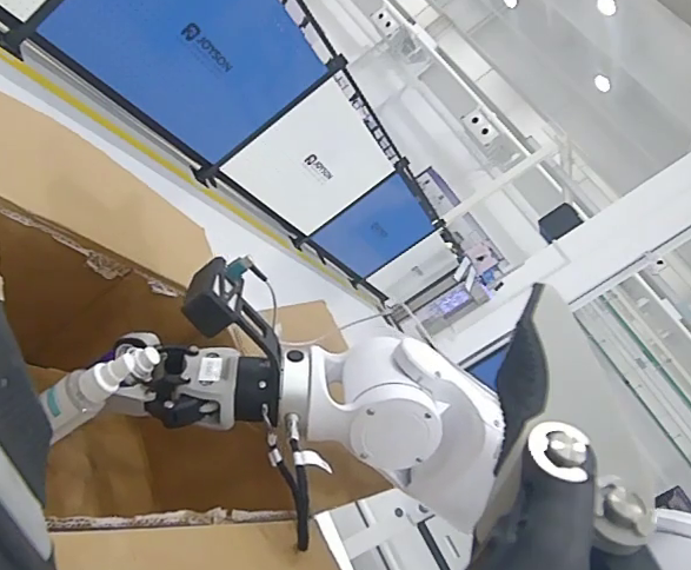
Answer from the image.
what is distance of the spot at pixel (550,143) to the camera 7181 mm
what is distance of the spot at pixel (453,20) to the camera 7478 mm
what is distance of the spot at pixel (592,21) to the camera 6498 mm
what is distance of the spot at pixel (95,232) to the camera 447 mm
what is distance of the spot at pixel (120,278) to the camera 483 mm
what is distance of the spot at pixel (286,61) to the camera 3118 mm
